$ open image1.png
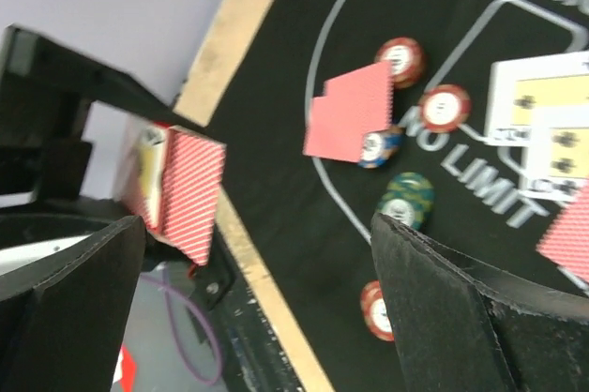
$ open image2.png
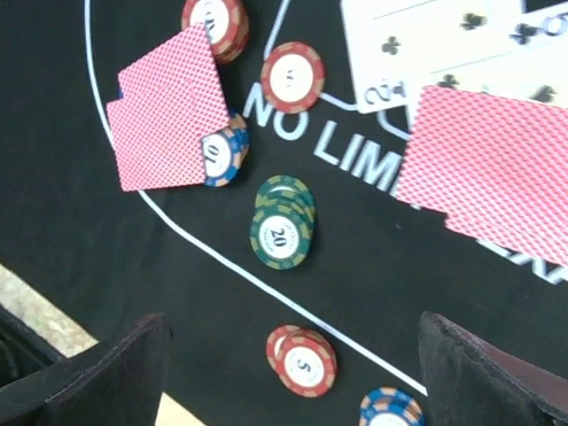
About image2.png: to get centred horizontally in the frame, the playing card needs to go right.
